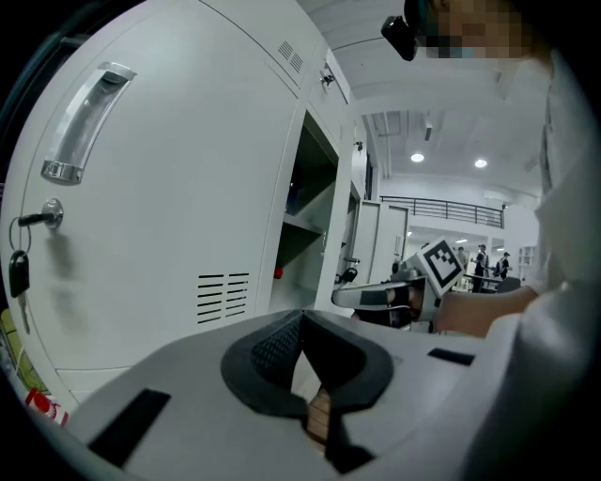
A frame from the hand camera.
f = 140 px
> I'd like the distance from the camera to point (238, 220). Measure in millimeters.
The depth is 157mm.
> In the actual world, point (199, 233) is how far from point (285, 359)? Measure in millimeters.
Roughly 131mm.
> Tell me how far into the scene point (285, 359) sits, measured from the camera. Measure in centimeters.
About 7.4cm from the camera.
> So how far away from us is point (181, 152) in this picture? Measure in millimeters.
Roughly 91mm from the viewpoint.
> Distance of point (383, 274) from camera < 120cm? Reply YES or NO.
YES.
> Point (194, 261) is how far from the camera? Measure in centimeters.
I'd say 12.1cm.
